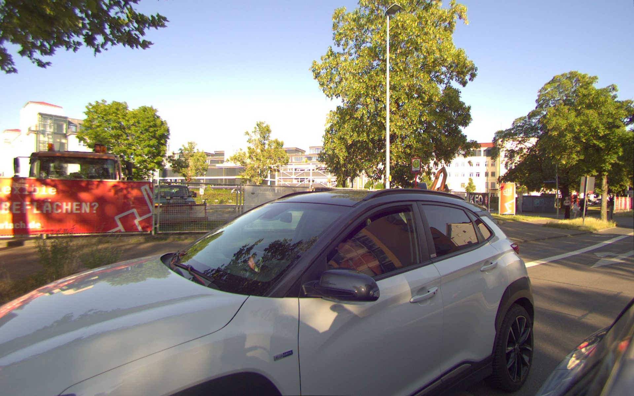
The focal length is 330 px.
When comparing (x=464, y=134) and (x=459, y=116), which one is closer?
(x=459, y=116)

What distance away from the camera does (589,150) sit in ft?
76.4

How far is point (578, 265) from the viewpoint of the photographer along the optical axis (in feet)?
25.3

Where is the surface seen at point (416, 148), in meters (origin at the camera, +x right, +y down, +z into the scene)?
(4.75, -2.01, 14.99)

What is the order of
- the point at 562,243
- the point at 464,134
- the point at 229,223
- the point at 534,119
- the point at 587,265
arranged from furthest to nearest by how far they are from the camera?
the point at 534,119, the point at 464,134, the point at 562,243, the point at 587,265, the point at 229,223

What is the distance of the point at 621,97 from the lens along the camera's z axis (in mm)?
21419

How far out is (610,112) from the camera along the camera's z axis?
21427mm

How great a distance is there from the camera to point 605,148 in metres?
20.7

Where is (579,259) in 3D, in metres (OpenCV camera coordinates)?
(6.90, 1.64, 8.50)

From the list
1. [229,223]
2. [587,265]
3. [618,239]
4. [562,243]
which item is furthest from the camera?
[618,239]

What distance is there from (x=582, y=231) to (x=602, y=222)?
5007 millimetres

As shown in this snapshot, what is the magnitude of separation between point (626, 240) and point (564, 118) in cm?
995

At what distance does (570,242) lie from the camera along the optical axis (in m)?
12.2

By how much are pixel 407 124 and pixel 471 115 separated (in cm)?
288

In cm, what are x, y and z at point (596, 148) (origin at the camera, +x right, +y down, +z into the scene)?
(1995, -313, 2301)

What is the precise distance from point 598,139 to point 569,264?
17932mm

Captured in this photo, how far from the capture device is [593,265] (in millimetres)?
7722

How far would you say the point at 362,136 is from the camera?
635 inches

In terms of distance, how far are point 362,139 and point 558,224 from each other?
12486mm

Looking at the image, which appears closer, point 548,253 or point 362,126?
point 548,253

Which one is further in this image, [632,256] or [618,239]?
[618,239]

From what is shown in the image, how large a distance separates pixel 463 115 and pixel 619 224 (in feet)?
46.5

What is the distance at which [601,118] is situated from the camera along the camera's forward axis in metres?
18.7
